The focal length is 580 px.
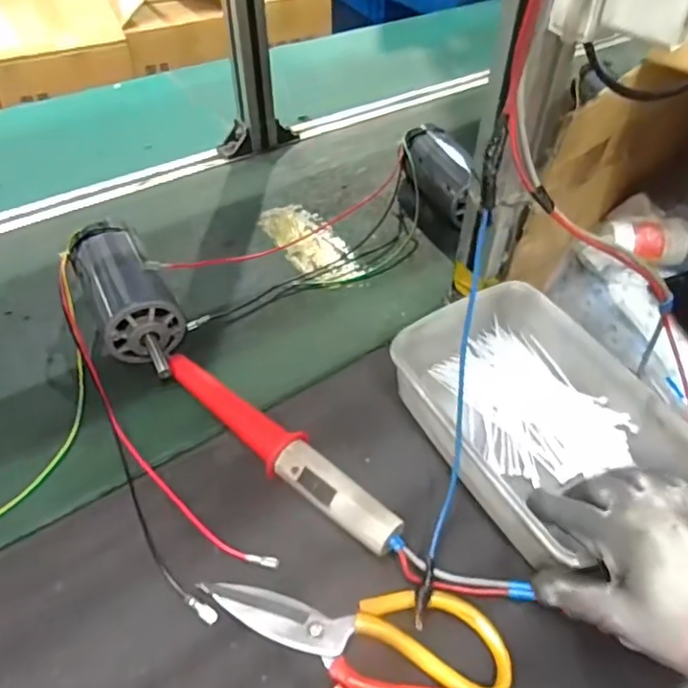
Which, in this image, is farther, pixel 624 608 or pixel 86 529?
pixel 86 529

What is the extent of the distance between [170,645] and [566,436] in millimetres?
331

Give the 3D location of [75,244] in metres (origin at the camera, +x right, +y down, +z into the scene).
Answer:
(-0.267, -0.099, 0.592)

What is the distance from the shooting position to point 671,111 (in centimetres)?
54.0

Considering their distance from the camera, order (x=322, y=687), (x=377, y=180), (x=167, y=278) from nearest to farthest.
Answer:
1. (x=322, y=687)
2. (x=167, y=278)
3. (x=377, y=180)

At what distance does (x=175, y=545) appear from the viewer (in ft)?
1.400

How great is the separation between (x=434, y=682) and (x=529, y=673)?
6.2 centimetres

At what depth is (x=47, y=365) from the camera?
1.840 feet

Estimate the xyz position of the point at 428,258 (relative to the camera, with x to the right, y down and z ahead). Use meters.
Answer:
(0.096, -0.097, 0.651)

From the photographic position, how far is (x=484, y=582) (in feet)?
1.316

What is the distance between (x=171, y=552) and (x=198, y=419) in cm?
13.1

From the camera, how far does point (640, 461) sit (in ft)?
1.506

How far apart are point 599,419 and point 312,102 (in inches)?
37.78

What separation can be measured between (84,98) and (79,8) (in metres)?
0.284

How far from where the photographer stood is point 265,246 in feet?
2.264

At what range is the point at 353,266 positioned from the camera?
25.81 inches

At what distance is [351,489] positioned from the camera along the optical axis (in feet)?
1.391

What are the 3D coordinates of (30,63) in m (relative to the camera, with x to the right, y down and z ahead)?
(-0.546, -0.490, 1.034)

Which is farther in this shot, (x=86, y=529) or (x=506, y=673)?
(x=86, y=529)

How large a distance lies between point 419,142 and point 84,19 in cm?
75.2

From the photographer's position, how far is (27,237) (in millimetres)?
663

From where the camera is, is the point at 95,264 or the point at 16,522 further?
the point at 95,264

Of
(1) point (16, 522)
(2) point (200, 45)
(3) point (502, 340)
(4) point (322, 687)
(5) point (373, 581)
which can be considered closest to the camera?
(4) point (322, 687)
